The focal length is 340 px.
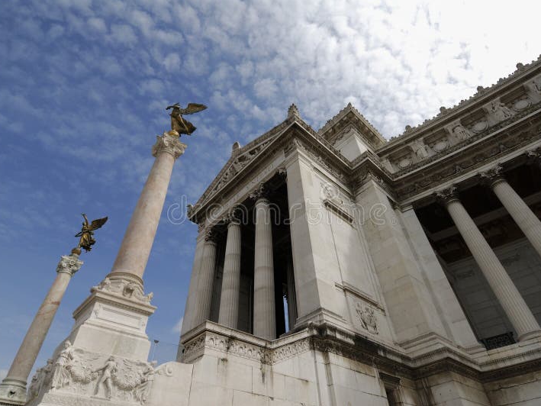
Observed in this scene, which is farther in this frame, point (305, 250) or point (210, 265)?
point (210, 265)

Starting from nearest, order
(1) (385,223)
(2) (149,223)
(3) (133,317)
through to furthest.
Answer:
(3) (133,317)
(2) (149,223)
(1) (385,223)

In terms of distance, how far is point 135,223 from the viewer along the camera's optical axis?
34.1 ft

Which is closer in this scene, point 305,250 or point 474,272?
point 305,250

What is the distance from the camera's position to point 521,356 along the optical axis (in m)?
13.8

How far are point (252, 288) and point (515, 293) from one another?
16.4 metres

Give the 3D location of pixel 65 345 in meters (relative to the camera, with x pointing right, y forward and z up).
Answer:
(-4.06, 6.97, -2.82)

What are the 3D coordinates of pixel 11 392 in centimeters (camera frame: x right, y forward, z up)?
(-1126, 1537, -824)

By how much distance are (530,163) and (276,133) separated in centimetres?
1551

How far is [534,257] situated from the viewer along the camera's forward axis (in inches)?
908

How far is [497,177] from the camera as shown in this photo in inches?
799

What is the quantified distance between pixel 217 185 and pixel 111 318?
19.3m

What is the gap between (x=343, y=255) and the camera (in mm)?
17054

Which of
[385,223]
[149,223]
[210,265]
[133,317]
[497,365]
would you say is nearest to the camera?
[133,317]

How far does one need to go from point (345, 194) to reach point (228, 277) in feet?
28.8

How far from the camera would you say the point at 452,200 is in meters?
21.5

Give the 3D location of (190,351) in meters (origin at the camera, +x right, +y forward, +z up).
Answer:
(-2.18, 9.48, -4.05)

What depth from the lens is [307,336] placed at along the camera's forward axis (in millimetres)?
11269

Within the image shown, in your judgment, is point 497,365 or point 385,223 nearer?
point 497,365

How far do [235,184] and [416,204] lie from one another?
12.5 meters

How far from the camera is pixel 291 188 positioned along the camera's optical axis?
18.6m

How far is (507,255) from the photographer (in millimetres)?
24414

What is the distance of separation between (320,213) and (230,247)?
6.90m
